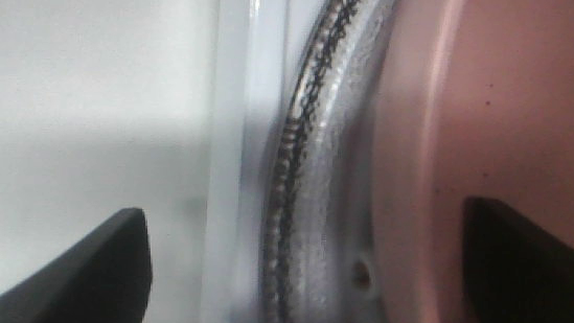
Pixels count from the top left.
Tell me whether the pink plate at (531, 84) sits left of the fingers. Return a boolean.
false
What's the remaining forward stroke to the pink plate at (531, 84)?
0.020 meters
